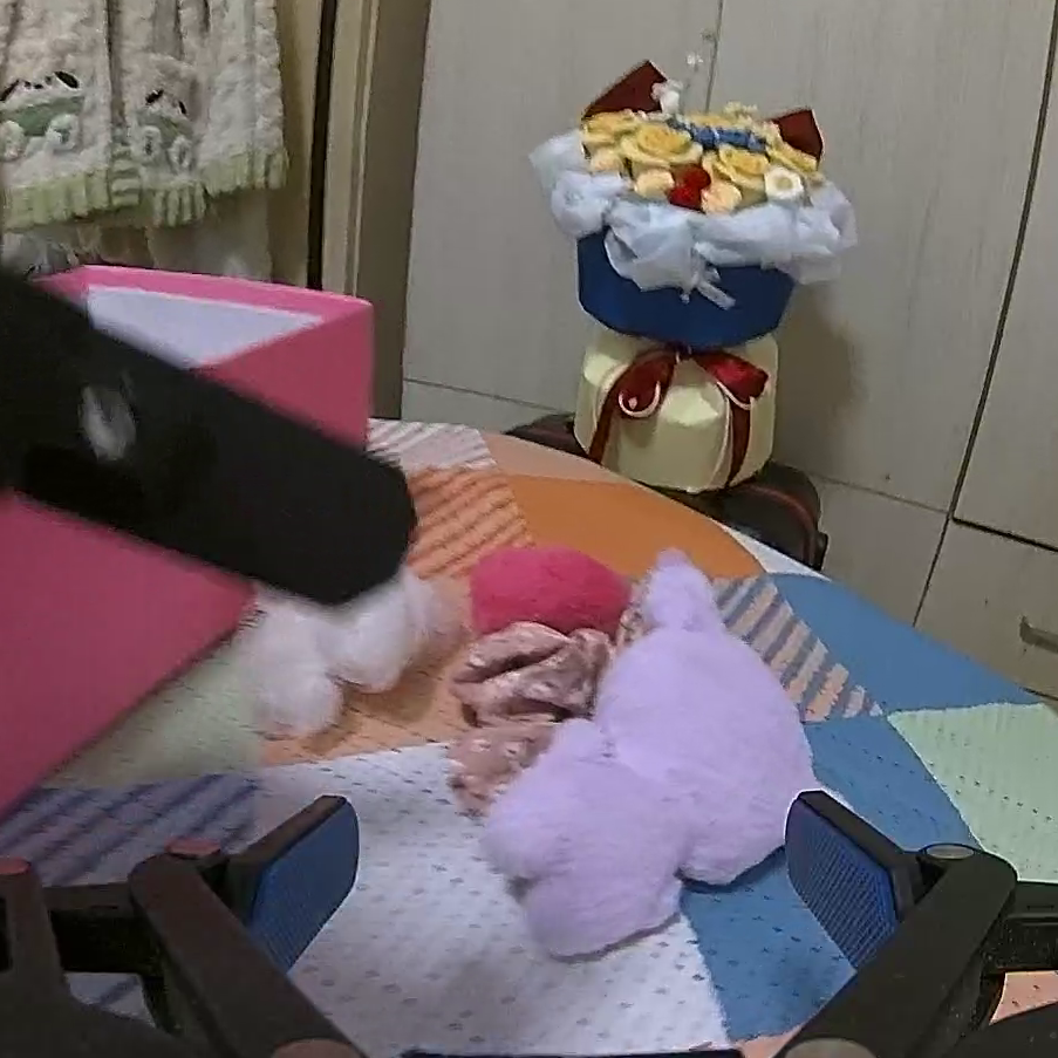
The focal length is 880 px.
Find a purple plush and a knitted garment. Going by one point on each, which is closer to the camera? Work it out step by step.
Purple plush: pixel (684, 777), depth ≈ 22.8 cm
Knitted garment: pixel (91, 47), depth ≈ 77.9 cm
Comparison: 22.8 < 77.9
Closer to the camera: purple plush
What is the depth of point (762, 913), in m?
0.247
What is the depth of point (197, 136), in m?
0.981
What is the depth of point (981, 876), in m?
0.087
